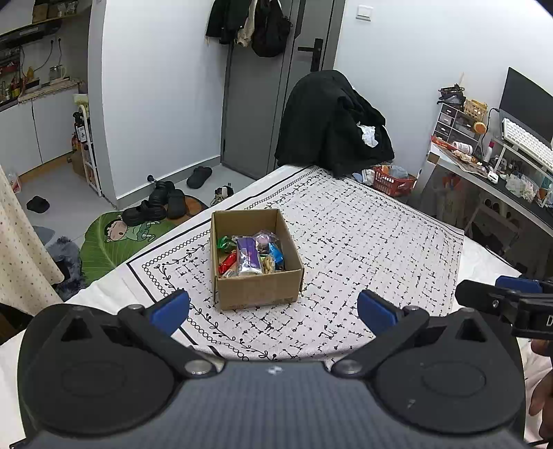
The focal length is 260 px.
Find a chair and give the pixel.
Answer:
(331,121)

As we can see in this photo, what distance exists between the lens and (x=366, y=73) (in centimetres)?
104.4

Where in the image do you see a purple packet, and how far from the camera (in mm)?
(248, 257), 453 mm

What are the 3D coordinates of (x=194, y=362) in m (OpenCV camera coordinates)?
(-0.022, 0.036, 0.062)

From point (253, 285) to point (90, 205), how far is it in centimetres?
142.8

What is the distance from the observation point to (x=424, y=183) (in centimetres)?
83.2

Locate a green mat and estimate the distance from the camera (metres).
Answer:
(114, 235), 1.135 metres

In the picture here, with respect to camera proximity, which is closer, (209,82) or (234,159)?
(209,82)

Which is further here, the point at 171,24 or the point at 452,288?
the point at 171,24

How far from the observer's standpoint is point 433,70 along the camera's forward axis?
83.1 centimetres

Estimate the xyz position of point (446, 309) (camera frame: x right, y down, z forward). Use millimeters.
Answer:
(399, 181, 476)

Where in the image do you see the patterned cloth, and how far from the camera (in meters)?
(363,242), 0.634 meters

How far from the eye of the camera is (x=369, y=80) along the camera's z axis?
1053 mm

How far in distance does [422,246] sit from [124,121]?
1.431 meters

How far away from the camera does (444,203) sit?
3.173 ft

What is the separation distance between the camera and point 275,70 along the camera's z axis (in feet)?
4.296

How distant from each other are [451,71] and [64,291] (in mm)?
1935

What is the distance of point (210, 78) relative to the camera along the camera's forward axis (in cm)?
141.7

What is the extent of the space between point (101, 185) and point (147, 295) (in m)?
1.277

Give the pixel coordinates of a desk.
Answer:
(500, 185)

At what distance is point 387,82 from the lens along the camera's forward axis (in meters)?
1.006

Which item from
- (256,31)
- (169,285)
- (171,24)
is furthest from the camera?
(256,31)

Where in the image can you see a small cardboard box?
[257,293]
